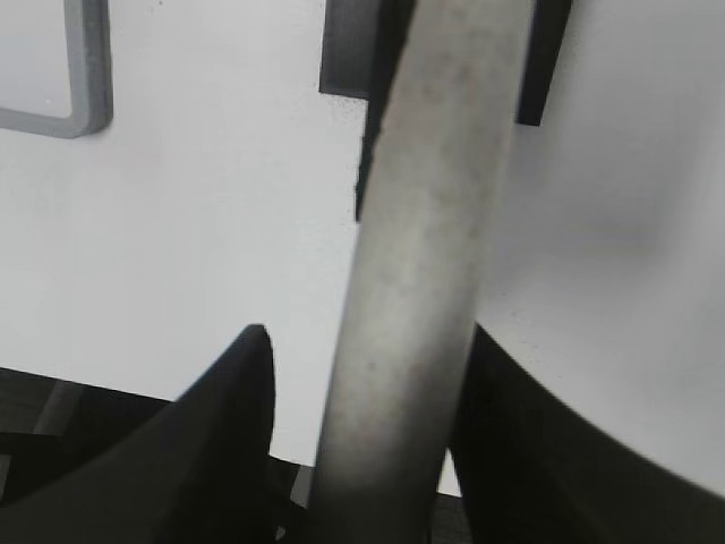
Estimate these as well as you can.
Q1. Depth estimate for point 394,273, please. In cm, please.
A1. Roughly 6.9 cm from the viewpoint.

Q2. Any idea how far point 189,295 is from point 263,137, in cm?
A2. Approximately 8.2 cm.

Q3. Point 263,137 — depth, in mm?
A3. About 212 mm from the camera.

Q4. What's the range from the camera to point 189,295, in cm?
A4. The camera is 24.7 cm from point 189,295.

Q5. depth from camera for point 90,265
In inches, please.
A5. Roughly 9.7 in.

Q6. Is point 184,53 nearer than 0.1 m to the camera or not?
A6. No.

